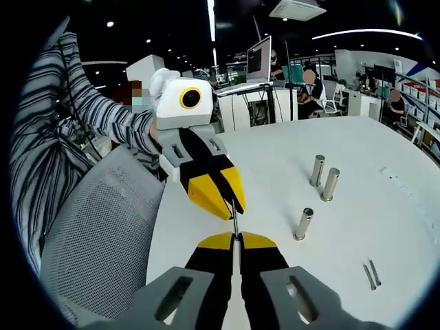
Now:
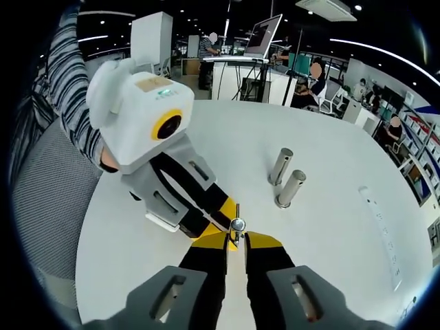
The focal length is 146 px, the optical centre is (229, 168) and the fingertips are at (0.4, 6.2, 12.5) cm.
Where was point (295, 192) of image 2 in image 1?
[335, 185]
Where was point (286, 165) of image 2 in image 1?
[322, 168]
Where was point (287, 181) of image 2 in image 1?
[327, 179]
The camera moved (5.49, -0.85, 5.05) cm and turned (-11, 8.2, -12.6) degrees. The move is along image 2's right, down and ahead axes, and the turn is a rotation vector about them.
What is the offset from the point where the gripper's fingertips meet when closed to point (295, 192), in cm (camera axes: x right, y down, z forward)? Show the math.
Match in image 1: (335, 185)
Lens distortion: too large to triangulate
Depth ≈ 18.1 cm
Right of the camera ≈ 8.9 cm
Down from the camera ≈ 3.3 cm
From the fingertips = (right, down, depth) − fingertips = (8.9, 3.3, 18.1) − (0.4, 6.2, 12.5) = (8.5, -2.9, 5.6) cm
Between the fingers? no
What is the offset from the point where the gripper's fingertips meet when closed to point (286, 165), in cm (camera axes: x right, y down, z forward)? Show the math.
Match in image 1: (322, 168)
Lens distortion: too large to triangulate
Depth ≈ 20.8 cm
Right of the camera ≈ 8.6 cm
Down from the camera ≈ -0.4 cm
From the fingertips = (right, down, depth) − fingertips = (8.6, -0.4, 20.8) − (0.4, 6.2, 12.5) = (8.2, -6.6, 8.3) cm
Between the fingers? no
